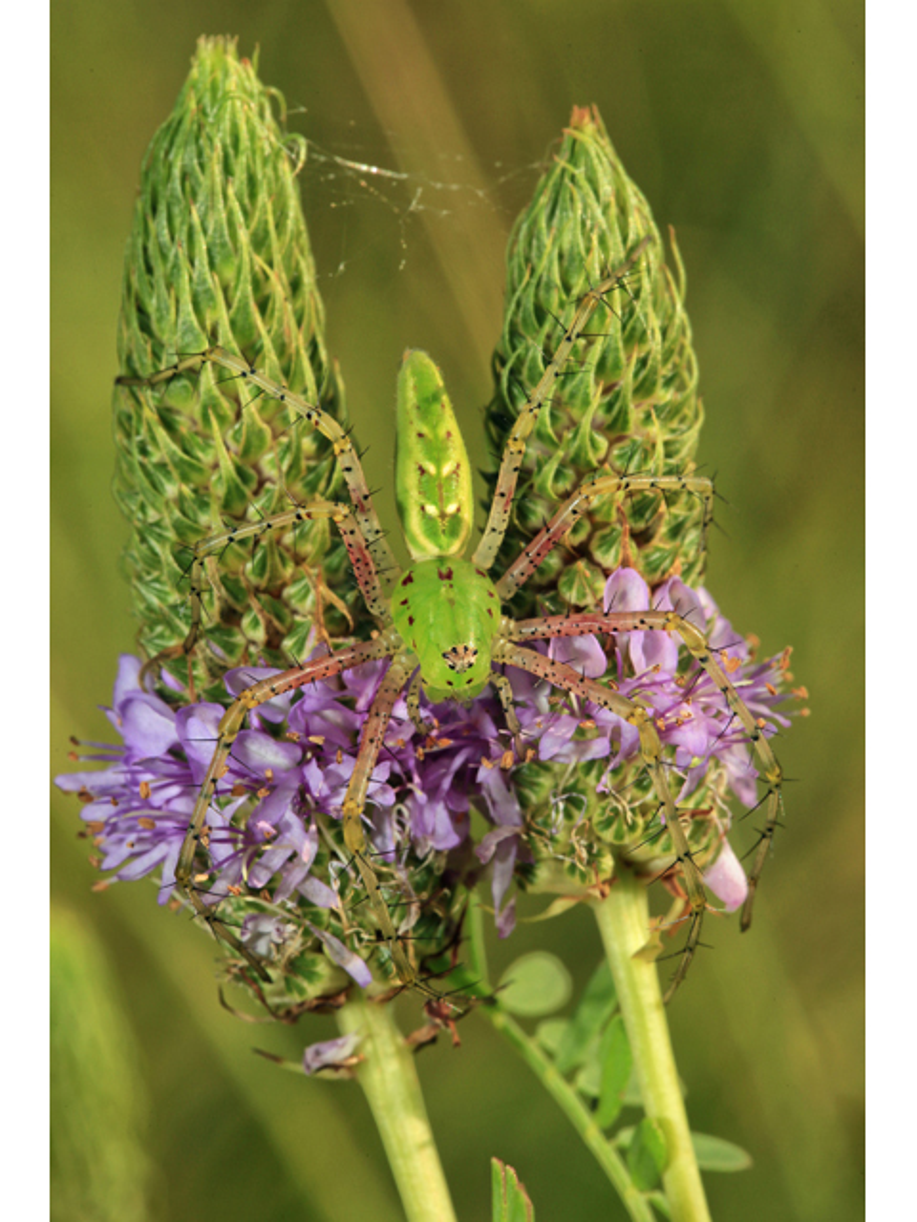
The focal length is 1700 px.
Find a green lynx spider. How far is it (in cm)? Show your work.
Location: (453, 611)
Edges: (218, 348), (671, 990)
Size in the image = √((671 - 218)² + (990 - 348)²) = 786 px
Physical size ≈ 4.2 cm
Depth = focal length · physical size / size in the image = 1700 · 4.2 / 786 = 9.1 cm
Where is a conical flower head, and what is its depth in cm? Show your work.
Location: (207, 417)
Edges: (213, 39), (230, 663)
Size in the image = √((230 - 213)² + (663 - 39)²) = 624 px
Physical size ≈ 3.3 cm
Depth = focal length · physical size / size in the image = 1700 · 3.3 / 624 = 9.0 cm
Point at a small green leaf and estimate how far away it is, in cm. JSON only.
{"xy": [614, 1072], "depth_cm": 9.9}
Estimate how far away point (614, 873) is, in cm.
9.5
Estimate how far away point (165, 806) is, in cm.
9.2
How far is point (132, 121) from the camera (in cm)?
9.9
